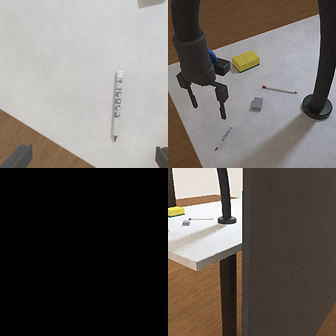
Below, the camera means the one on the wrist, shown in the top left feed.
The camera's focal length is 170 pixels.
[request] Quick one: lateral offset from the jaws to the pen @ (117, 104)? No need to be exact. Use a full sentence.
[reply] The lateral offset of the pen @ (117, 104) from the gripper fingertips is 3 centimeters right.
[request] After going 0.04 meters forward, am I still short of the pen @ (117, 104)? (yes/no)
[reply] Yes.
